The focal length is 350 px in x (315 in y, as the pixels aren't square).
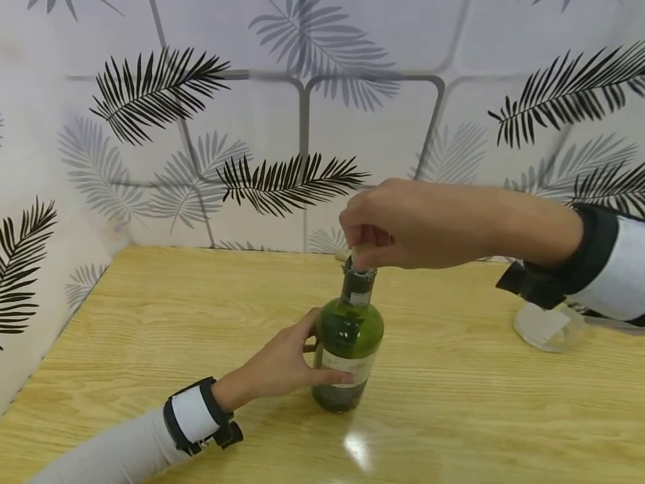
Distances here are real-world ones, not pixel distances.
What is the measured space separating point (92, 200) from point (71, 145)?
121 millimetres

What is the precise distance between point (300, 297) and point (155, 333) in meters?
0.264

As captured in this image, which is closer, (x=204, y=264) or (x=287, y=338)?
(x=287, y=338)

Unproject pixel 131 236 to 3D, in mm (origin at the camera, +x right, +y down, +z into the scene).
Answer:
(-416, -13, 721)

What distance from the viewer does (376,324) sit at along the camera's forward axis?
378 millimetres

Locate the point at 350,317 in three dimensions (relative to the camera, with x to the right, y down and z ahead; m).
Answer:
(0.029, 0.088, 0.368)

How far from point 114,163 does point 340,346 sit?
1.701ft

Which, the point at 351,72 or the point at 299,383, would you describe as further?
the point at 351,72

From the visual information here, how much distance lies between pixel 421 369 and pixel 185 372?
0.366 meters

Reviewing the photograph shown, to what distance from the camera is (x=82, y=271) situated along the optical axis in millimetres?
618

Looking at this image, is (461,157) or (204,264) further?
(204,264)

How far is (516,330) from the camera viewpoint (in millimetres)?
617

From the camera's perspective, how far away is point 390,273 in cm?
73.2

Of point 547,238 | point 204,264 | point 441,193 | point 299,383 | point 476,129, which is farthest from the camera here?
point 204,264

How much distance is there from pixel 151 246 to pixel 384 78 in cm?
58.6

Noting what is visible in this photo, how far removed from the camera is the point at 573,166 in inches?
23.14

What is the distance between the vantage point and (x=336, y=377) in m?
0.388

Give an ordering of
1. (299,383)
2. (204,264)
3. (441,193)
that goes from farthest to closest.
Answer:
(204,264)
(299,383)
(441,193)

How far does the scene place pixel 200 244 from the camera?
0.740 metres

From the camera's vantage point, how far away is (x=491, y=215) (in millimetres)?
215

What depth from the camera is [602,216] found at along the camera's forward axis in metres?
0.201

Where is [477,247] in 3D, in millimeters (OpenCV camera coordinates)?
(94, 4, 220)

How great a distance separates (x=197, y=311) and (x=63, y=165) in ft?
1.170
